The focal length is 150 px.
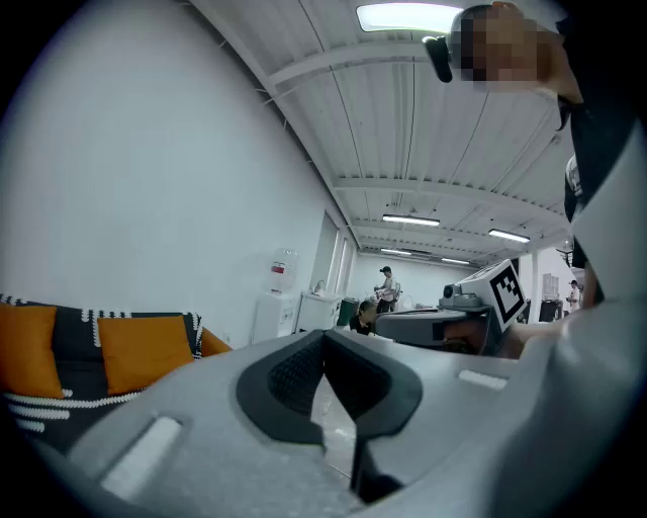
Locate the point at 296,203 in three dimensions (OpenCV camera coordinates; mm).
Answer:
(-381, -754, 2101)

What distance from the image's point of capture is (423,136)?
4.811 feet

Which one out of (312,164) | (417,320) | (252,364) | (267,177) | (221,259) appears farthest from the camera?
(312,164)

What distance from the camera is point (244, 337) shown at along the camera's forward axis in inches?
55.04

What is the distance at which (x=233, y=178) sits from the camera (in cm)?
113.0

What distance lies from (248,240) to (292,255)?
0.476 metres

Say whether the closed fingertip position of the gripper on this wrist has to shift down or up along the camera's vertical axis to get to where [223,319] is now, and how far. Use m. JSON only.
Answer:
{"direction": "down", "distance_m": 0.513}

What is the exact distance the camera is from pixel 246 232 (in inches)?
53.66

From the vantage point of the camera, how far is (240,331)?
4.422ft

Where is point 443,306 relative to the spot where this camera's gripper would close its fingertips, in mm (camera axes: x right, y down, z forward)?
(161, 16, 67)

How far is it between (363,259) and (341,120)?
415.7 cm

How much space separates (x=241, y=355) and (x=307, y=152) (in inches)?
98.57

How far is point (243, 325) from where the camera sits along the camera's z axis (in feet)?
4.559

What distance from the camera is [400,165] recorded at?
210.3cm

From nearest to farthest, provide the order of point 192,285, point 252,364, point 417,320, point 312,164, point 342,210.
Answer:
point 252,364 → point 417,320 → point 192,285 → point 312,164 → point 342,210

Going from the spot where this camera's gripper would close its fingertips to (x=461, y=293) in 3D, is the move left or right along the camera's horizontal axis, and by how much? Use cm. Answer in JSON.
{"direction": "right", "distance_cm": 17.4}

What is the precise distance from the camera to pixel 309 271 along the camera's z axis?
2.754m

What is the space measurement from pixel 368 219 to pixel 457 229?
8.470ft

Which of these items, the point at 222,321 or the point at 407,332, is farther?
the point at 222,321

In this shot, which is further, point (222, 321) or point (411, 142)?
point (411, 142)

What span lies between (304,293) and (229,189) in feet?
6.338

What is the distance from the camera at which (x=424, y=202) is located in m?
2.877

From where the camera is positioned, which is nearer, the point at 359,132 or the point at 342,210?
the point at 359,132

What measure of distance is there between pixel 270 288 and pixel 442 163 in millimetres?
2944

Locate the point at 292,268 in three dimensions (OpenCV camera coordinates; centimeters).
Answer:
(-32.4, 12.9, 159.0)

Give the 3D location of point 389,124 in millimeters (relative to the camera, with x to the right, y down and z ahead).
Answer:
(834, -1656, 1476)

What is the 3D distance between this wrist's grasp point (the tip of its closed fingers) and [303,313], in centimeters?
256.9
